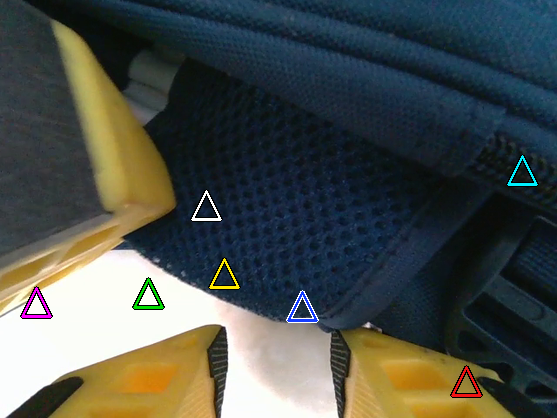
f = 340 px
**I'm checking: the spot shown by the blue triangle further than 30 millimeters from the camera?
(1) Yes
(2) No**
1

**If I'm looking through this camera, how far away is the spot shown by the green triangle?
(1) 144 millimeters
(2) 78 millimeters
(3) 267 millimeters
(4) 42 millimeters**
1

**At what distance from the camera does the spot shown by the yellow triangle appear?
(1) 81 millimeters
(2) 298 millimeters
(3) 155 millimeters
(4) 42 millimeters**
1

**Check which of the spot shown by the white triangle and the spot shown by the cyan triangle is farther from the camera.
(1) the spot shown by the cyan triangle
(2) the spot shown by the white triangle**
2

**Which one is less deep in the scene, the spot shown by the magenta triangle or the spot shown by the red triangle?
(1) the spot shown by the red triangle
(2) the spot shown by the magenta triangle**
1

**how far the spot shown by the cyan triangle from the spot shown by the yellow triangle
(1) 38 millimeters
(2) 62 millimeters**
2

